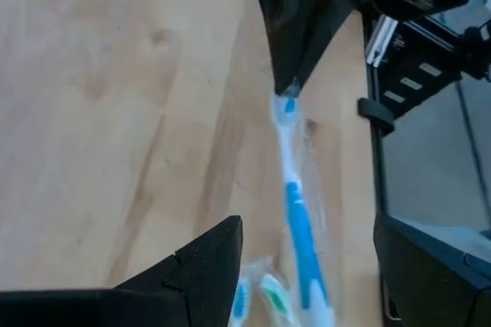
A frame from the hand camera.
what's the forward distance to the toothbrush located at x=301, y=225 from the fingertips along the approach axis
It's 2.8 centimeters.

